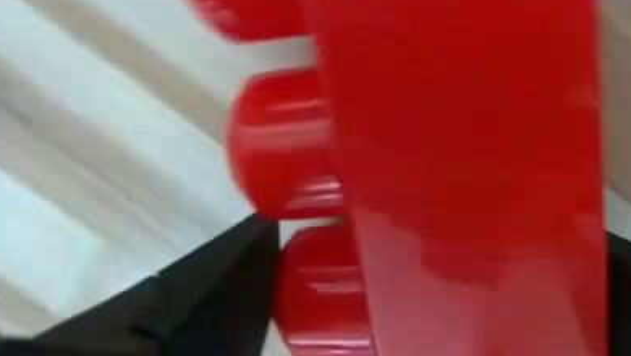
Query: I want to know how far the spot at x=424, y=198 is from the camera. (Unit: inches) Answer in JSON.
Result: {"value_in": 2.8}
Query: I want to know how far the spot at x=8, y=41 is from the camera. (Unit: inches) Answer in JSON.
Result: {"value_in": 4.6}
Query: I want to know how far the spot at x=542, y=194 is from the camera. (Unit: inches) Answer in JSON.
Result: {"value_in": 2.7}
Query: I want to know how far the spot at x=612, y=319 is from the camera. (Unit: inches) Answer in JSON.
Result: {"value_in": 3.2}
